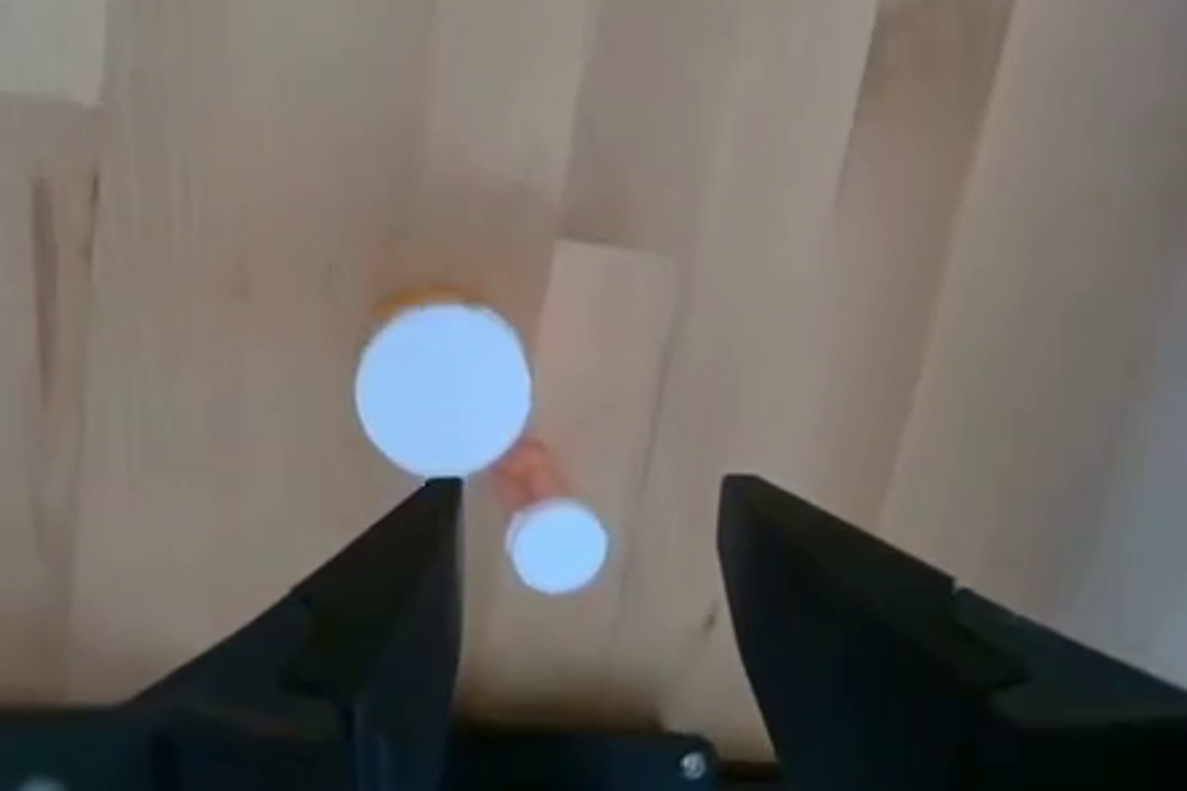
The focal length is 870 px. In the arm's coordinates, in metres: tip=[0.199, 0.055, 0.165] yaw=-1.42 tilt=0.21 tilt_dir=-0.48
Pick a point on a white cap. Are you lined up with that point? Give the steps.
White cap: at (442, 370)
Going straight down, the gripper lands at: (498, 353)
Offset right in the image ≈ -0.014 m
Offset up in the image ≈ -0.004 m
Image right, in the arm's axes = (cos(yaw), sin(yaw)) = (cos(-1.42), sin(-1.42)) = (0.150, -0.989)
Image up, in the arm's axes = (-sin(yaw), cos(yaw)) = (0.989, 0.150)
Move = offset right × image right + offset up × image up = -0.014 × (0.150, -0.989) + (-0.004) × (0.989, 0.150) = (-0.006, 0.013) m
Goal = tip + move = (0.199, 0.055) + (-0.006, 0.013) = (0.193, 0.068) m
Length of the move = √((-0.006)² + 0.013²) = 0.014 m
Lined up (within 0.02 m)? 0.014 < 0.02, so yes
